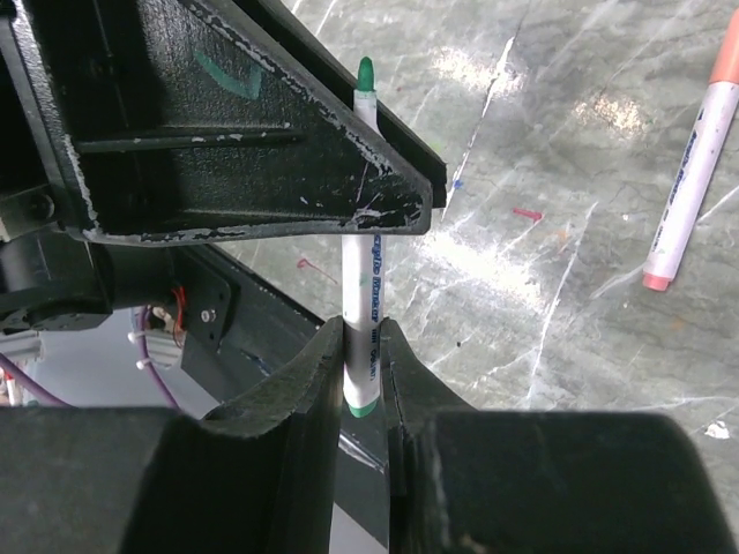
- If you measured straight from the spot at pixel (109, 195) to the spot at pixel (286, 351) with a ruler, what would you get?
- Roughly 0.266 m in a straight line.
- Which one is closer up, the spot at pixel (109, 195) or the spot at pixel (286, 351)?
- the spot at pixel (109, 195)
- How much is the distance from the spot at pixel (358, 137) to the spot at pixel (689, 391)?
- Around 0.209 m.
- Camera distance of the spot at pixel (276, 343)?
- 0.366 m from the camera.
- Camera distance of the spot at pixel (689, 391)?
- Its depth is about 0.214 m.
